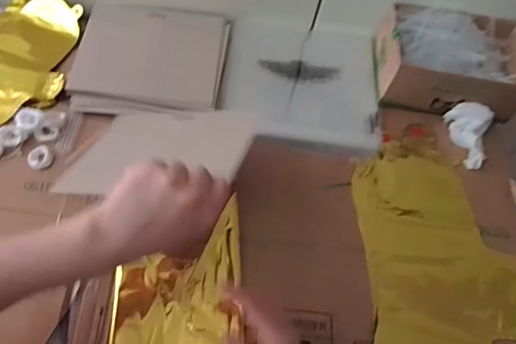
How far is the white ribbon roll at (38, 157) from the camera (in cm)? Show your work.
Endpoints: (26, 158), (54, 157)
Real size ≈ 3.3 cm
Apparent size = √((54 − 26)² + (158 − 157)²) = 28 px
Focal length ≈ 420 px
Distance from the camera = focal length × real size / apparent size = 420 × 3.3 / 28 = 49.5 cm
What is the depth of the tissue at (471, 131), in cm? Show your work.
Endpoints: (468, 101), (468, 169)
Real size ≈ 8.7 cm
Apparent size = 169 − 101 = 68 px
Distance from the camera = focal length × real size / apparent size = 420 × 8.7 / 68 = 53.7 cm
